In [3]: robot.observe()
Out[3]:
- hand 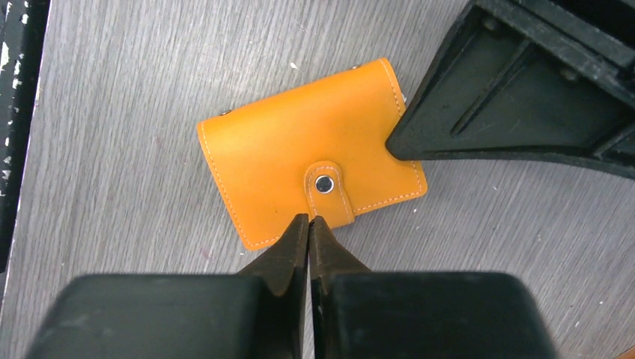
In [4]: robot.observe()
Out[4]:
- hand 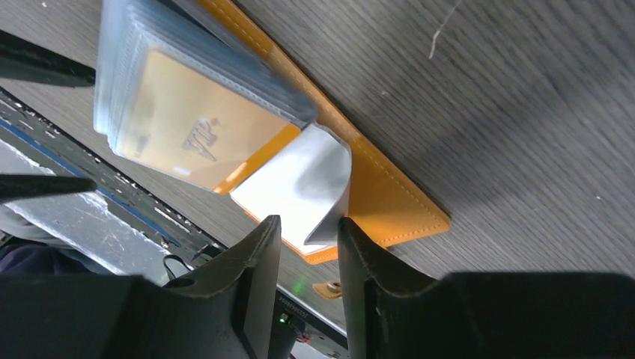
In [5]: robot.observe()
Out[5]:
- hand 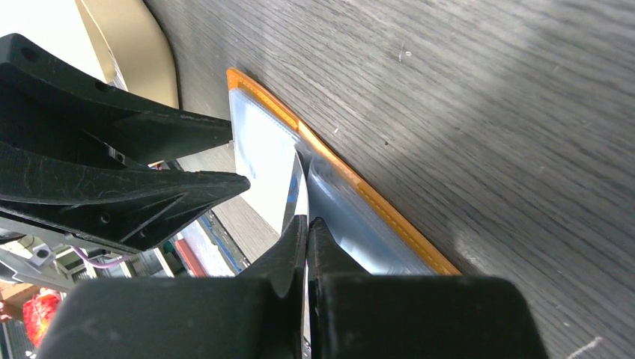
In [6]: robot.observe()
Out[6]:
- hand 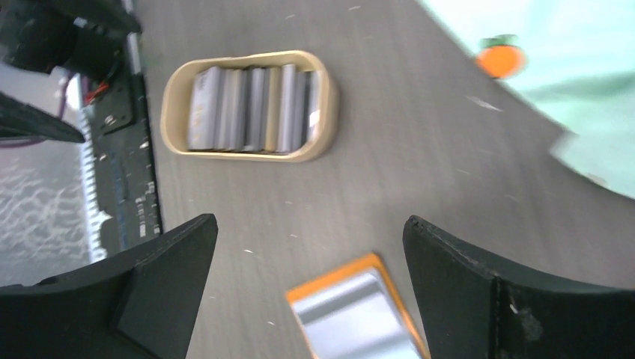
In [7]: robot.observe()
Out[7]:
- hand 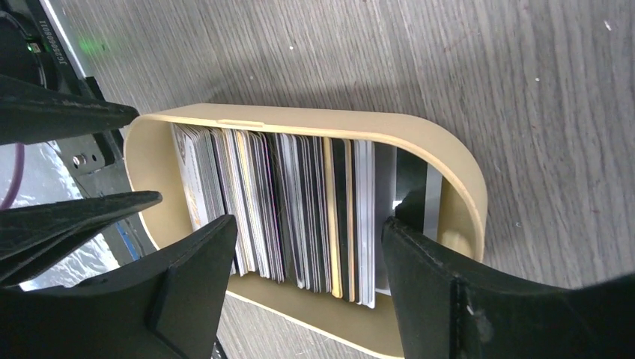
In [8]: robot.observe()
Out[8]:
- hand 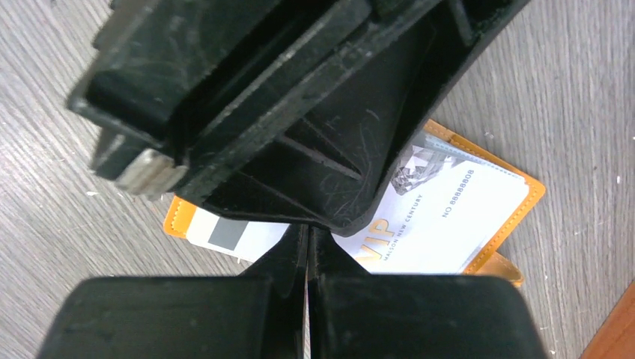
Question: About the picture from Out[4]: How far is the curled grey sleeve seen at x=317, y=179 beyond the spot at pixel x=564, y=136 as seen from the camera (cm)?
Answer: 4.4 centimeters

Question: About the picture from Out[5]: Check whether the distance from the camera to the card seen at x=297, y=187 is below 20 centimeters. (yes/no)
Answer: Yes

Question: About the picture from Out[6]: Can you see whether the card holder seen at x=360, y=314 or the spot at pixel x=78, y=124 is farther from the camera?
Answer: The spot at pixel x=78, y=124

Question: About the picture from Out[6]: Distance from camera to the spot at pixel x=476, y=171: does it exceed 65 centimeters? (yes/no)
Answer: No

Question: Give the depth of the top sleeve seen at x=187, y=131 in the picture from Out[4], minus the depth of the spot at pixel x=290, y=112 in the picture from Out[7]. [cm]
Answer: -2.3 centimeters

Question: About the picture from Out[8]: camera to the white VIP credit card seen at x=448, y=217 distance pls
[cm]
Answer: 14.8 centimeters

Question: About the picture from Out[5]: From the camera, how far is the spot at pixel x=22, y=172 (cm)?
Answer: 12.8 centimeters

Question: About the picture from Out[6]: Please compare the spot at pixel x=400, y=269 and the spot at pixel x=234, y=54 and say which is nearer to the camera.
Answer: The spot at pixel x=400, y=269

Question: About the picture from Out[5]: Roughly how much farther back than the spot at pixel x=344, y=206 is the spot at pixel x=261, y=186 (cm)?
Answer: 7.1 centimeters

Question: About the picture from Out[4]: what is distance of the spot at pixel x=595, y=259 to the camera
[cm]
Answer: 12.0 centimeters

